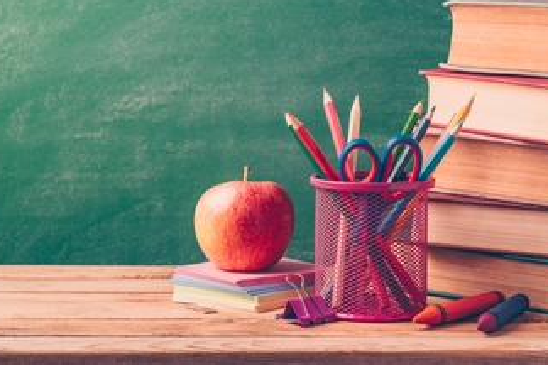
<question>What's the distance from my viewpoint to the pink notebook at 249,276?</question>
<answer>84.0 cm</answer>
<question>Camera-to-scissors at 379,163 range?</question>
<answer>79.3 cm</answer>
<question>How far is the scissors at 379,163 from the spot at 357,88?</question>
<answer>24.7 cm</answer>
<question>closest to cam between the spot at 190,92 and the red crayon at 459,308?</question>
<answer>the red crayon at 459,308</answer>
